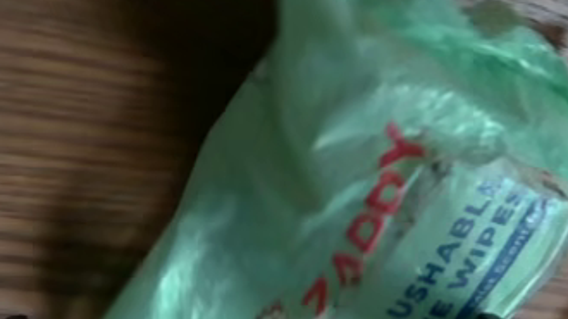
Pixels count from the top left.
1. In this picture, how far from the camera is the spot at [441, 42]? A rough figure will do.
Around 3 in.
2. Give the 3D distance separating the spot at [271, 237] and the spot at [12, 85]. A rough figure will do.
Around 2 in.
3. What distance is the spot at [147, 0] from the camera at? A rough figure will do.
Around 3 in.
